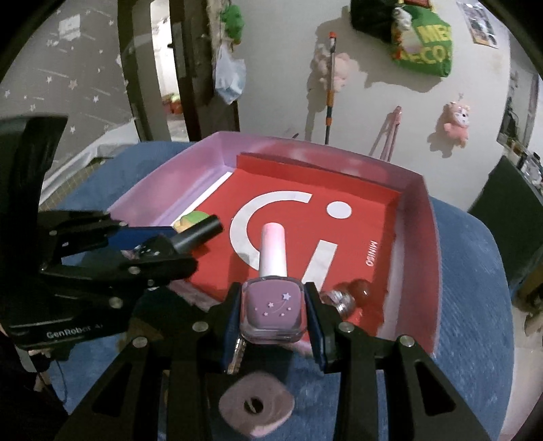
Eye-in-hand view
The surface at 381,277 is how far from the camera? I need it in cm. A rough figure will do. 19 cm
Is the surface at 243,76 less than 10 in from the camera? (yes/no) No
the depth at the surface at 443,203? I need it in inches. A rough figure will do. 11 in
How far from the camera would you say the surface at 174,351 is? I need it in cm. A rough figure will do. 6 cm
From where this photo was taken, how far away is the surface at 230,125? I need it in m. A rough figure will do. 1.21 m
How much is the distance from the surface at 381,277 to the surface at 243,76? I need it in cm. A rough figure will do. 99 cm
